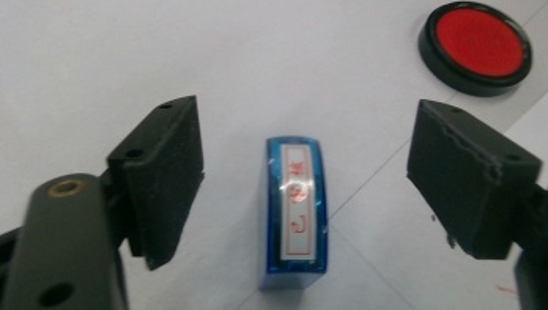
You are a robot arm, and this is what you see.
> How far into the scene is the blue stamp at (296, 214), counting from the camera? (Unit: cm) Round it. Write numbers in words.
eleven centimetres
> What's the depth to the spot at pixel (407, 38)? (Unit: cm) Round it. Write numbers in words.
twenty-two centimetres
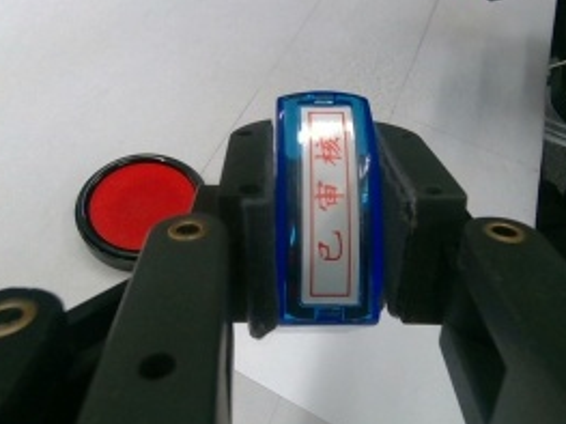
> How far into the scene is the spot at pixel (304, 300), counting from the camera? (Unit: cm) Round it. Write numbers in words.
nine centimetres
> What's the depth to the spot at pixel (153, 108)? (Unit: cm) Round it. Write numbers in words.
thirty centimetres
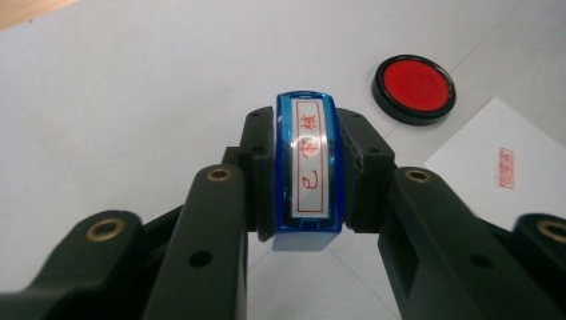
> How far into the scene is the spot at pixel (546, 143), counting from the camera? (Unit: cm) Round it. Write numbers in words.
twenty-four centimetres
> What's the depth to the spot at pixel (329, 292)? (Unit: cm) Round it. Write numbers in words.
eighteen centimetres
